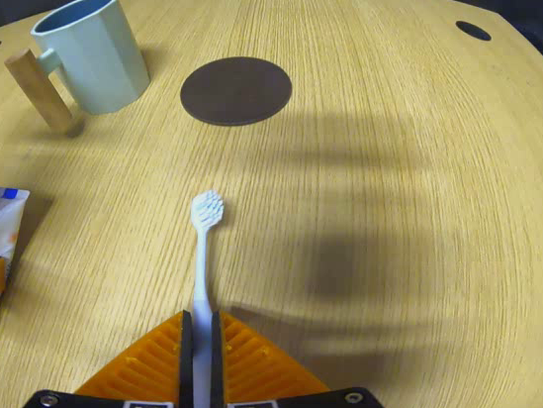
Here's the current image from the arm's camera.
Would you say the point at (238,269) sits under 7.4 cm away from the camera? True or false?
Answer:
false
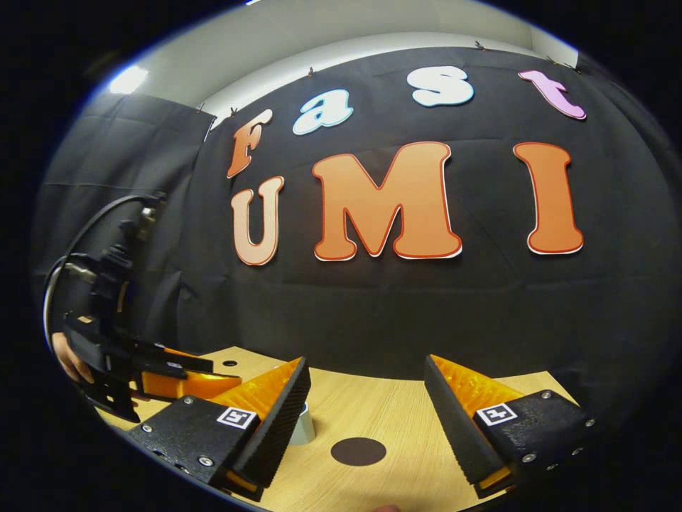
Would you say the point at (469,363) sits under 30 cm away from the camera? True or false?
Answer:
false
